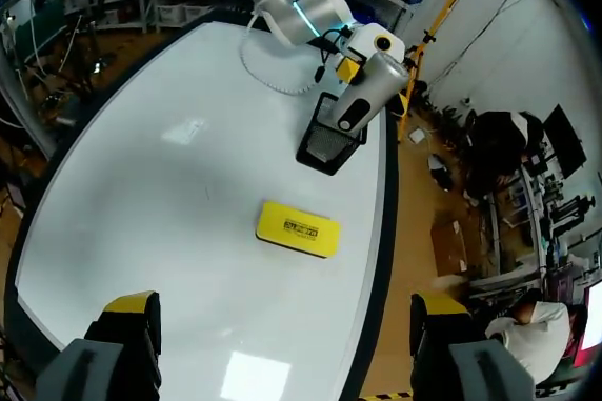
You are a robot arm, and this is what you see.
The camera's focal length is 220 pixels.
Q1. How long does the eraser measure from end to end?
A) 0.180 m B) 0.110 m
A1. B) 0.110 m

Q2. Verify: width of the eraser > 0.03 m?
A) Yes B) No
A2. A) Yes

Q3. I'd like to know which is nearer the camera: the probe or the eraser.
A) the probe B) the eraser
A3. A) the probe

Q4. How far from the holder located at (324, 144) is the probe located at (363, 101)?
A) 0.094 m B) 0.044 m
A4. A) 0.094 m

